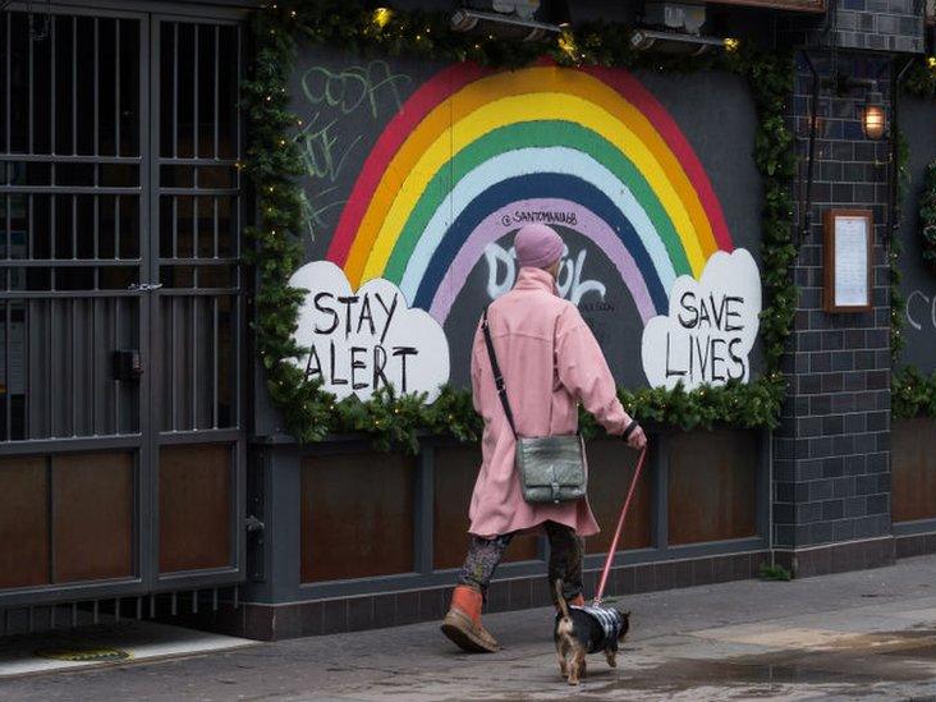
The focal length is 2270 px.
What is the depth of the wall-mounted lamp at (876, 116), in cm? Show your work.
Edge pixels: (871, 98), (876, 140)
True size: about 26.6 cm
Size in the image = sqrt((876 - 871)^2 + (140 - 98)^2) = 42 px
Distance = focal length * true size / size in the image = 2270 * 26.6 / 42 = 1437.7 cm
